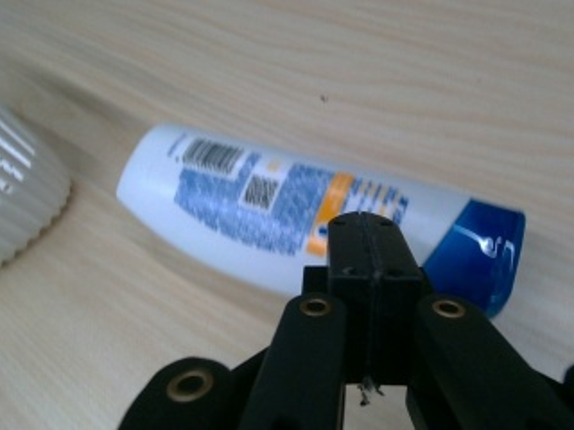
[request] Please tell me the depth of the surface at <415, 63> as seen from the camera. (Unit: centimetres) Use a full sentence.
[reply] The surface at <415, 63> sits 22.1 cm from the camera.
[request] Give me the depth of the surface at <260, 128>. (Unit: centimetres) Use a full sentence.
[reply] From the look of it, the surface at <260, 128> is 22.2 cm from the camera.
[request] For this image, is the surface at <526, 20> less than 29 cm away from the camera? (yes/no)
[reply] Yes
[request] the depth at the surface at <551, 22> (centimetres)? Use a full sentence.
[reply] The surface at <551, 22> sits 21.4 cm from the camera.
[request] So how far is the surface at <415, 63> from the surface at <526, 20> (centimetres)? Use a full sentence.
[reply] As the crow flies, the surface at <415, 63> to the surface at <526, 20> is 7.3 cm.
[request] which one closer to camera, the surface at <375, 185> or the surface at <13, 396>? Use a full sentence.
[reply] Of the surface at <375, 185> and the surface at <13, 396>, nearest the camera position is the surface at <375, 185>.
